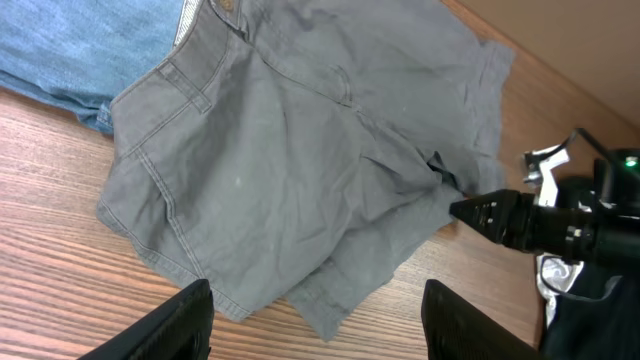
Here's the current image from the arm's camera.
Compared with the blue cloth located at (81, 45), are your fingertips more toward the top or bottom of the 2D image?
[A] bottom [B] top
[A]
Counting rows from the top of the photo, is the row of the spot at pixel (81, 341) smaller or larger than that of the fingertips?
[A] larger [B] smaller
[A]
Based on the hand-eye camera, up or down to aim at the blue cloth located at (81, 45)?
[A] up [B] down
[A]
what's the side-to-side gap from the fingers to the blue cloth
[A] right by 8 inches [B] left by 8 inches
[B]
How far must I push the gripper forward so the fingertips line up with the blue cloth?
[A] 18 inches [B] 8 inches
[B]
